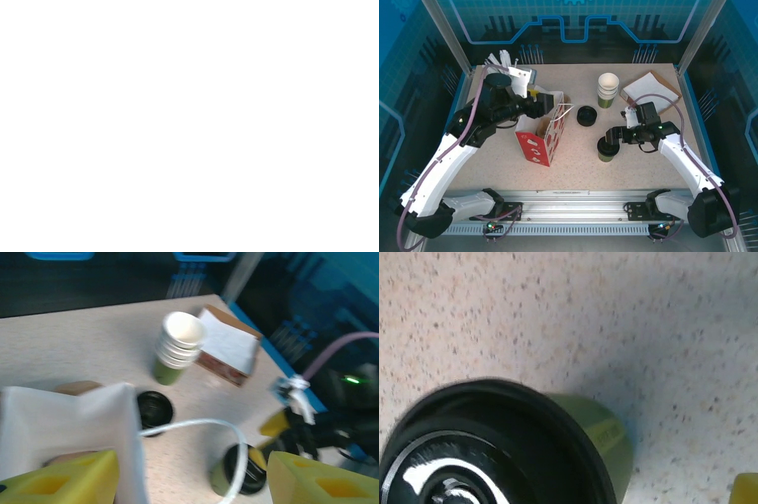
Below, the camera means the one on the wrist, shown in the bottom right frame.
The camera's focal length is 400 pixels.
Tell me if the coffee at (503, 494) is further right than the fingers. no
